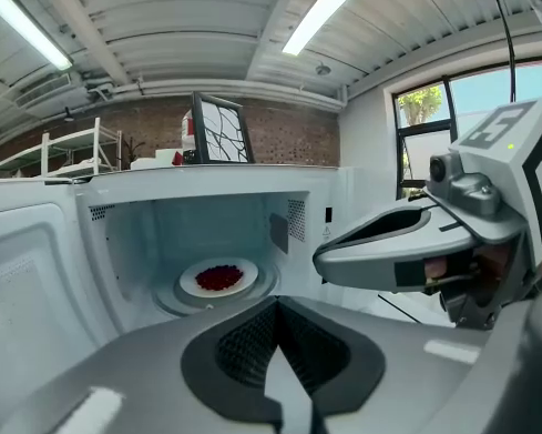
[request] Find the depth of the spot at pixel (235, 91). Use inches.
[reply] Approximately 81.8 inches
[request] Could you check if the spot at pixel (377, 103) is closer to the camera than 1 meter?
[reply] No
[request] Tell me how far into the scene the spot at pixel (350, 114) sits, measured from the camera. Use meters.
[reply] Approximately 2.598 meters
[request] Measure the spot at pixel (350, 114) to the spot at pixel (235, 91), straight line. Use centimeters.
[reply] Approximately 204.0 centimeters
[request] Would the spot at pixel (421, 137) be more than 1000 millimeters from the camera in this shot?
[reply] Yes
